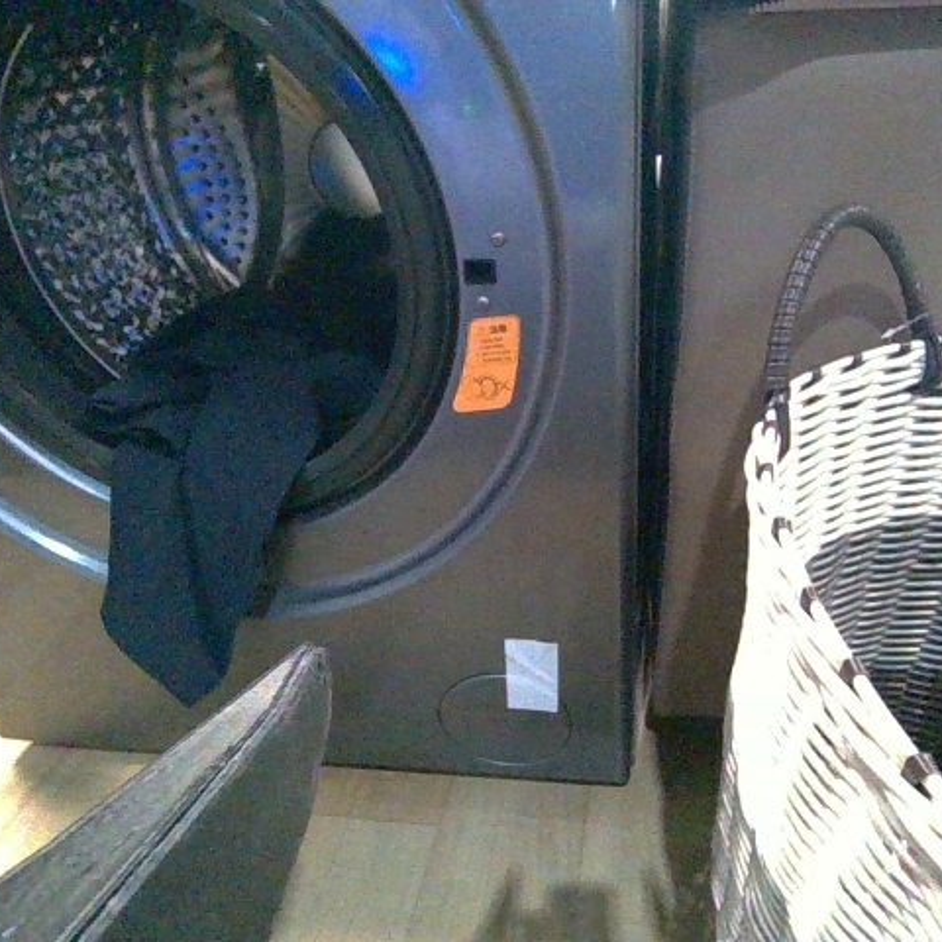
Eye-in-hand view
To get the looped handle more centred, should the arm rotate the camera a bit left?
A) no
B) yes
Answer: A
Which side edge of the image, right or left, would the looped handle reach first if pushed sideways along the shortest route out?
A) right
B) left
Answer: A
